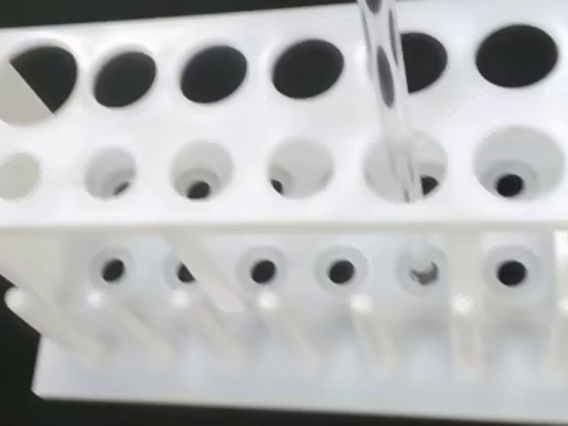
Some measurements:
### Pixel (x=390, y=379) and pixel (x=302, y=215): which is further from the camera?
pixel (x=390, y=379)

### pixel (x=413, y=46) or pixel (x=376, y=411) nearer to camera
pixel (x=376, y=411)

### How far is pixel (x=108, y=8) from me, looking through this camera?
about 16.0 inches

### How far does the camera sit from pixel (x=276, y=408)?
about 12.6 inches

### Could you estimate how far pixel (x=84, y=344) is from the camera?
about 12.6 inches

